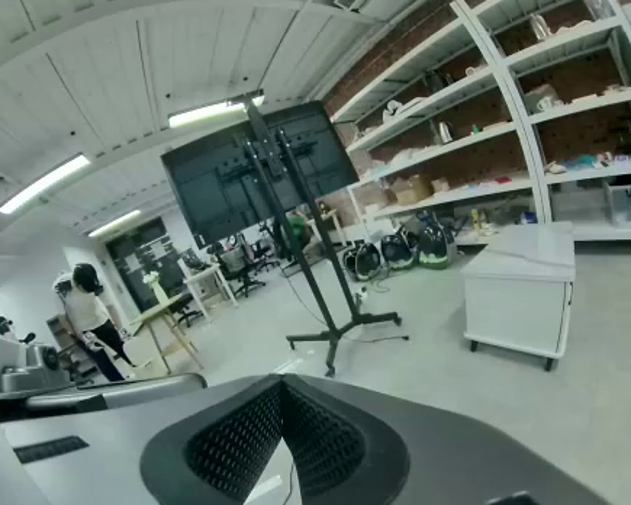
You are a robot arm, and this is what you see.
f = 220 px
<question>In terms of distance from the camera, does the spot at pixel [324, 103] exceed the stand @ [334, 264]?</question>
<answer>Yes</answer>
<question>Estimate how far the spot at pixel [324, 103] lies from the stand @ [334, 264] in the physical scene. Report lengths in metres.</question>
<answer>3.17 metres</answer>
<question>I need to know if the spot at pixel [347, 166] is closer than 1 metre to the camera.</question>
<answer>No</answer>
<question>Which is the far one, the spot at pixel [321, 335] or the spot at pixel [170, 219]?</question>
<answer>The spot at pixel [170, 219]</answer>
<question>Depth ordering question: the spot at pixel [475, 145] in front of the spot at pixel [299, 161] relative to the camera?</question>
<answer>No</answer>
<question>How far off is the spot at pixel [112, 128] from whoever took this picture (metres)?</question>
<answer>1.87 metres</answer>
